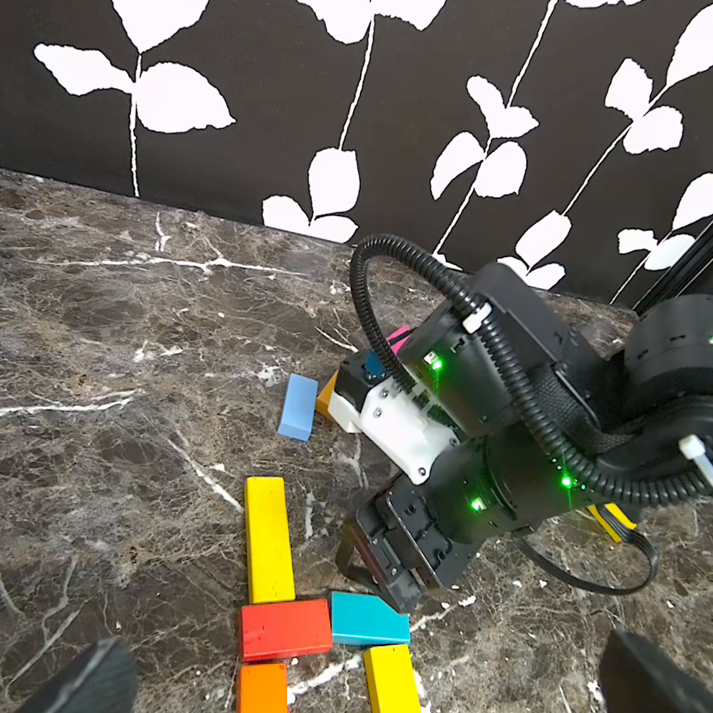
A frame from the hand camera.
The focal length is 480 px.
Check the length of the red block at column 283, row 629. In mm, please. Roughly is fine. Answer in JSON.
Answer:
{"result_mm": 59}
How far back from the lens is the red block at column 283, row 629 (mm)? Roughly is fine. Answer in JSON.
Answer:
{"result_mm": 321}
